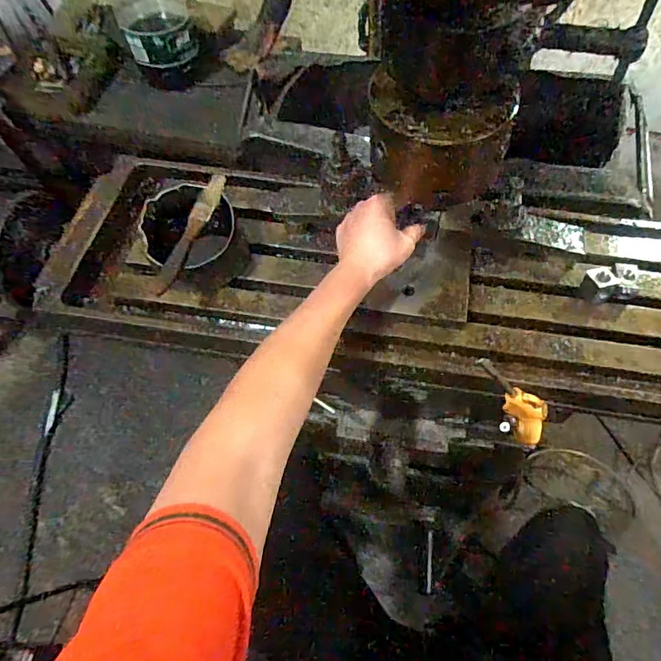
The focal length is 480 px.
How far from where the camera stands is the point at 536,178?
56.7 centimetres

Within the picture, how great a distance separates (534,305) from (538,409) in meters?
0.12

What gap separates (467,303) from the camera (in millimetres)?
506

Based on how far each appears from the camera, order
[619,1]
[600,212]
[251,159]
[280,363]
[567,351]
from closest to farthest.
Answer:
[280,363]
[567,351]
[600,212]
[251,159]
[619,1]

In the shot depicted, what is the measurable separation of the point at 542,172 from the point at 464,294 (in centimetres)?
20.3

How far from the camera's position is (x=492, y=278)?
0.53 metres

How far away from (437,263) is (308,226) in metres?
0.17

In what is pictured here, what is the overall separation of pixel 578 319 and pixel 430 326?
0.546ft

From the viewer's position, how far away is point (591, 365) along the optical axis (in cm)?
47.7

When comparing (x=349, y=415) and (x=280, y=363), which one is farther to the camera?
(x=349, y=415)

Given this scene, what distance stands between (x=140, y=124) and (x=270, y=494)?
135.0 centimetres

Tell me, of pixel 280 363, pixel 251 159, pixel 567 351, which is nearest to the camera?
pixel 280 363

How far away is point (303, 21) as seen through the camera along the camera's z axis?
1537mm

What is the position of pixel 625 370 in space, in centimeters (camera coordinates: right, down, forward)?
(31.0, 4.2, 46.9)

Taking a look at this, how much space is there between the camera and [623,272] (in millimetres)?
489

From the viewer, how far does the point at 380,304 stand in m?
0.52

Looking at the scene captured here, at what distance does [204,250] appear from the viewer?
539 millimetres

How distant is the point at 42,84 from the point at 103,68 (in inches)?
9.20

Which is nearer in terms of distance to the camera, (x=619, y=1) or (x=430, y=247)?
(x=430, y=247)

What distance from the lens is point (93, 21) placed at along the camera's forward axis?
5.204 feet

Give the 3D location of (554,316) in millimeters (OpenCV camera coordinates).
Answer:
(251, -16, 505)

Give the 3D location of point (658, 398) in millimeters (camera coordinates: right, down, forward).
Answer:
(333, 69, 449)

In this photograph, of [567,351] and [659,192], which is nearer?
[567,351]
